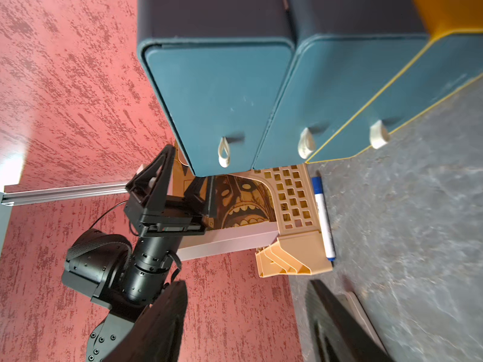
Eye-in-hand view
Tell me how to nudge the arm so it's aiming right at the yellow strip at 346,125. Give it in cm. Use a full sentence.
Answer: Aiming the tool tip at the yellow strip at 346,125 without moving forward requires 9.3 centimeters to the right and 4.5 centimeters up.
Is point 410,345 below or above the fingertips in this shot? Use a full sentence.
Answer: Point 410,345 appears below the fingertips in the shot.
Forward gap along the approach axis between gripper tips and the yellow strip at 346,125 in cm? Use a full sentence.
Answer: The fingertips would draw even with the yellow strip at 346,125 after a forward move of 12.4 centimeters.
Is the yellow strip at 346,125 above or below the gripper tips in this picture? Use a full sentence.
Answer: In the picture, the yellow strip at 346,125 is above the gripper tips.
